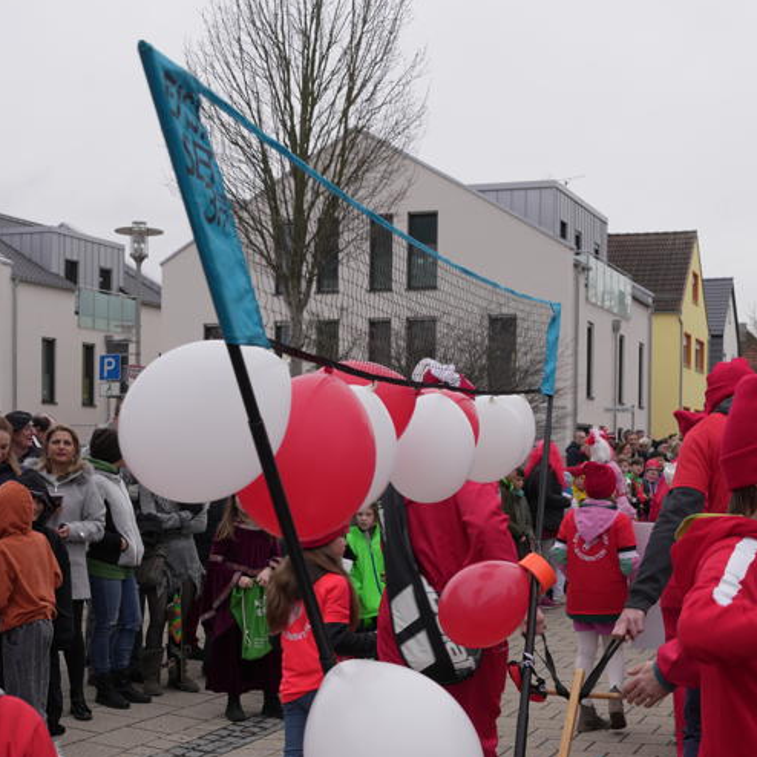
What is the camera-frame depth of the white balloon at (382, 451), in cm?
292.4
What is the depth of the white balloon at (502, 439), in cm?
409.8
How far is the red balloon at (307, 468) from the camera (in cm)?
273.0
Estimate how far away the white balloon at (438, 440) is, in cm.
343.9
